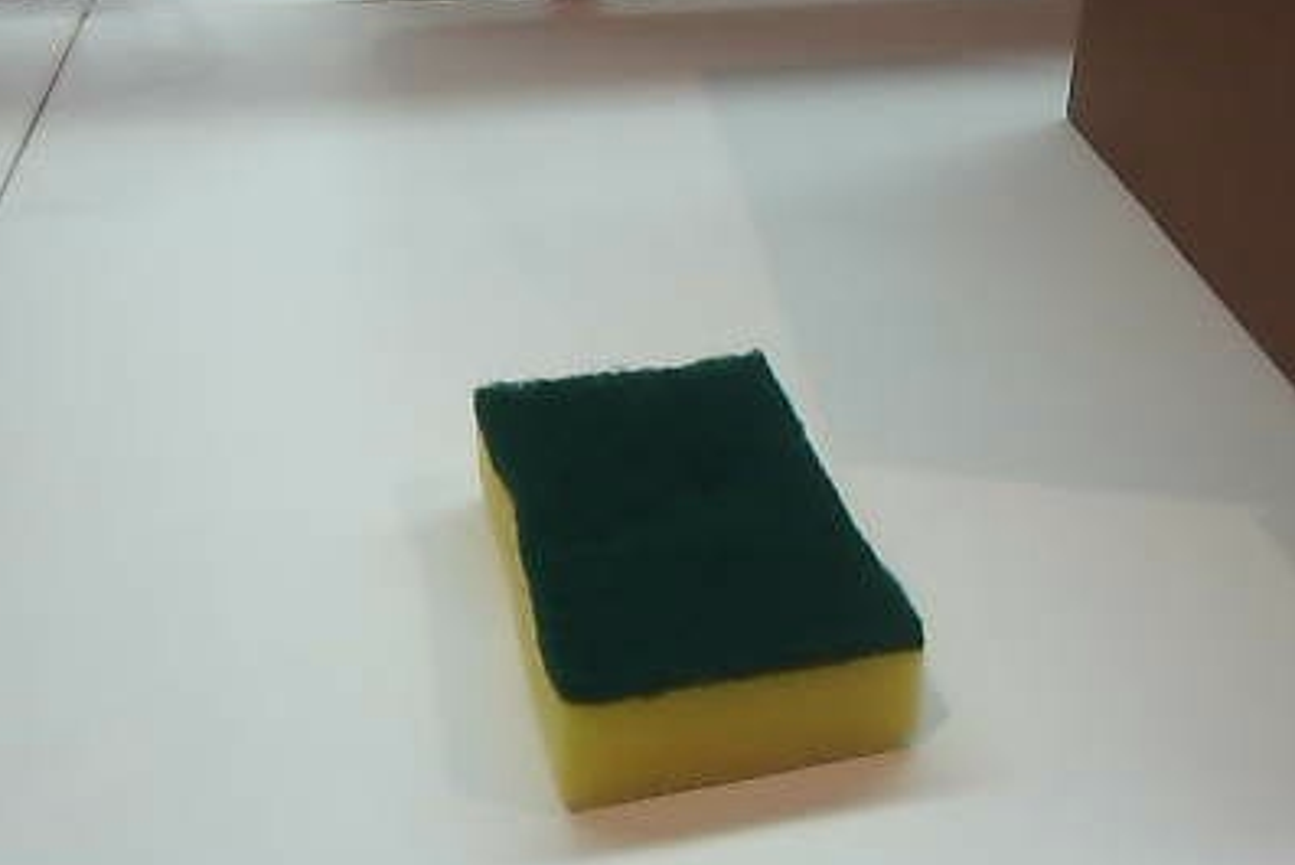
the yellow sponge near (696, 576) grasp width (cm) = 6.9
